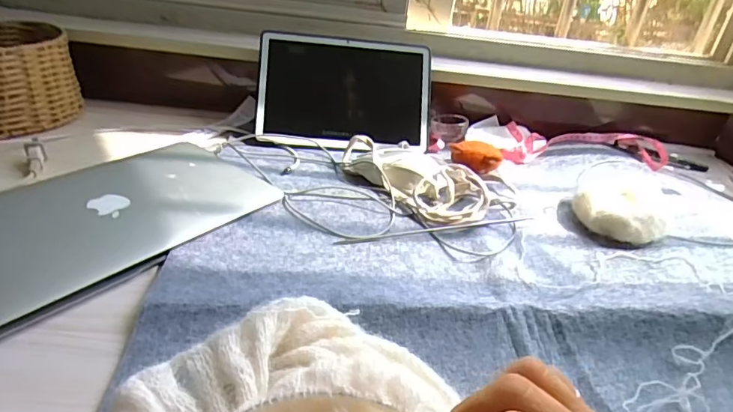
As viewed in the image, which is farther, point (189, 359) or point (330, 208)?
point (330, 208)

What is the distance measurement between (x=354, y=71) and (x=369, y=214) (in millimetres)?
248

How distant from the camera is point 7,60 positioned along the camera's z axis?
0.607m

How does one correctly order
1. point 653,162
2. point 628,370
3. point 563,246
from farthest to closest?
point 653,162 > point 563,246 > point 628,370

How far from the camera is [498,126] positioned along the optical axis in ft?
2.505

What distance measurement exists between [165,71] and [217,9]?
0.151 metres

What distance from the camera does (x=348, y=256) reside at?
1.599ft

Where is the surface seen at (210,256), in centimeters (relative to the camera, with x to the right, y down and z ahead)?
(-14.3, 4.7, 45.7)

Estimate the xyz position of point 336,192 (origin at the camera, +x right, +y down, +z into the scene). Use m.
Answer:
(-0.035, -0.016, 0.581)

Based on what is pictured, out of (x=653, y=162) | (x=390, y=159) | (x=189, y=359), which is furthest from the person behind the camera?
(x=653, y=162)

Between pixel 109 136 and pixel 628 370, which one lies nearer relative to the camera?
pixel 628 370

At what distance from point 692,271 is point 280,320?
0.433 meters

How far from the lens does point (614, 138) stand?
773 mm

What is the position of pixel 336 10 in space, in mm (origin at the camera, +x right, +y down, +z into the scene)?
(-48, -307, 780)

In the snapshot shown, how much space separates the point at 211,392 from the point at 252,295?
0.421ft

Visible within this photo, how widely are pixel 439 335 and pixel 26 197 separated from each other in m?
0.411

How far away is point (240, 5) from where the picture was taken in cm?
78.2

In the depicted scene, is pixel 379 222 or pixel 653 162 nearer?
pixel 379 222

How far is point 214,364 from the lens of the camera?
0.300 meters

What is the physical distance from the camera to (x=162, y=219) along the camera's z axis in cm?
48.3

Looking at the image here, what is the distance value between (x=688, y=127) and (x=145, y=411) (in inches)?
35.98

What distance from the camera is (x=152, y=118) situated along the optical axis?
2.607 feet

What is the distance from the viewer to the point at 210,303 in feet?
1.306
